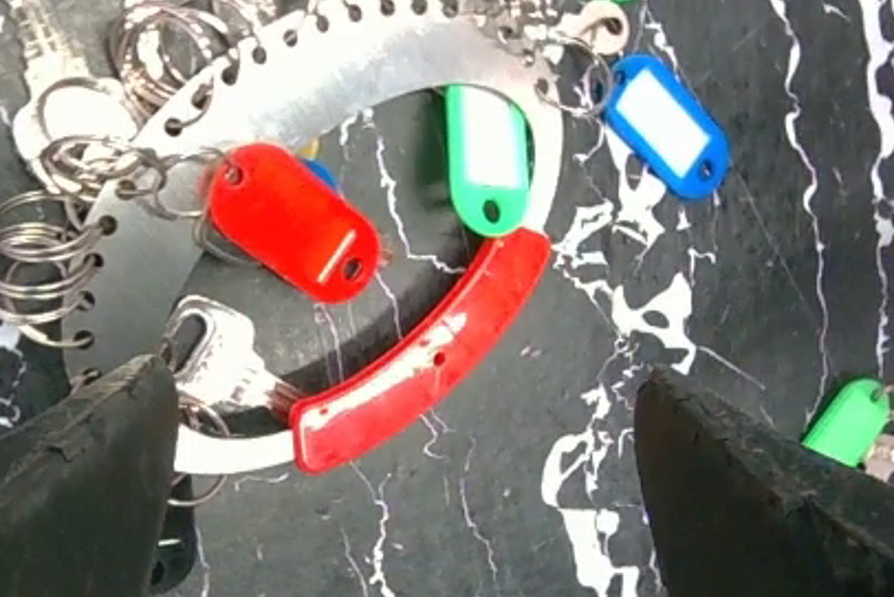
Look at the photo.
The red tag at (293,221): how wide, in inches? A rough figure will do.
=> approximately 1 in
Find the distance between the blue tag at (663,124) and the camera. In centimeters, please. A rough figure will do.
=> approximately 26 cm
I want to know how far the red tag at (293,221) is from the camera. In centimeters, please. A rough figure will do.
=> approximately 21 cm
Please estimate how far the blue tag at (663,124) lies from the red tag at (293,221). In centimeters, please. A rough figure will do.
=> approximately 11 cm
